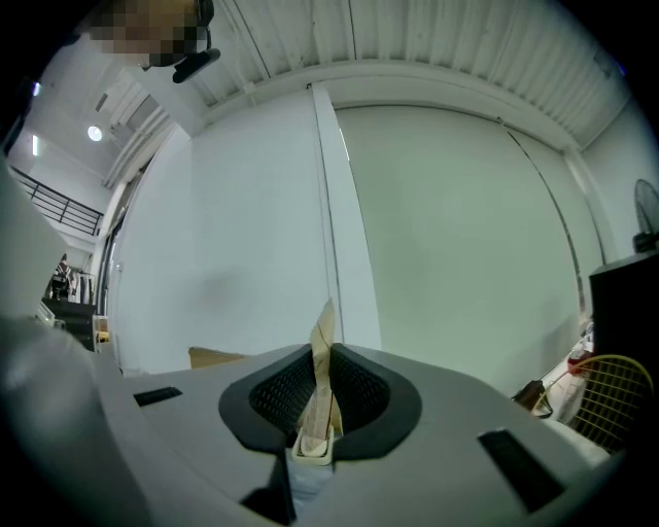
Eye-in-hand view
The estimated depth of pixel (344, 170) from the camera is 494 mm.
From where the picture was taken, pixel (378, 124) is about 775 mm away.
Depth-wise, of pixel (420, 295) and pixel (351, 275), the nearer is pixel (351, 275).
